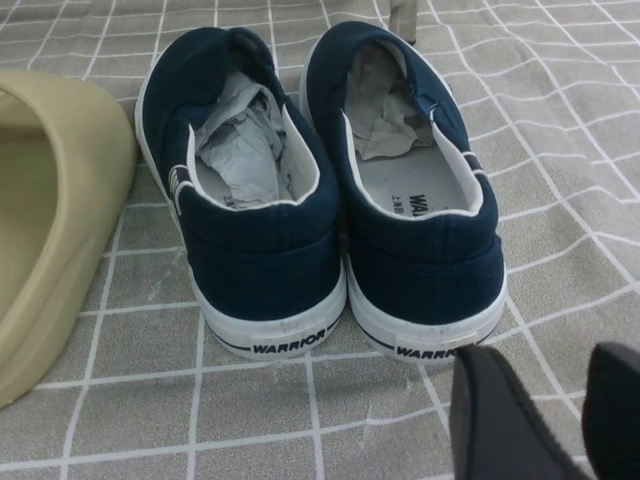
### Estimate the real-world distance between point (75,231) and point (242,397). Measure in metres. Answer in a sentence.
It's about 0.106 m.

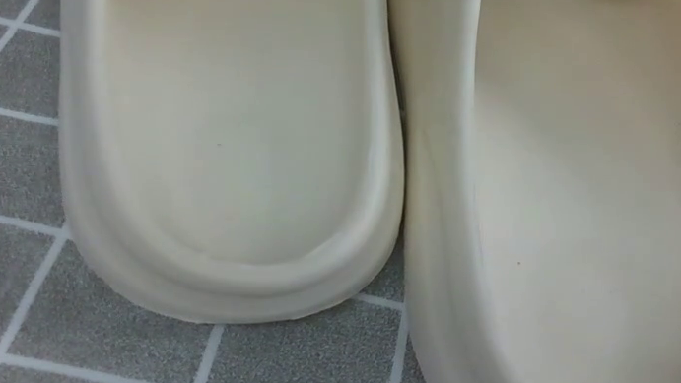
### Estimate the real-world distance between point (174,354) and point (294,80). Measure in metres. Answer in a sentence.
It's about 0.090 m.

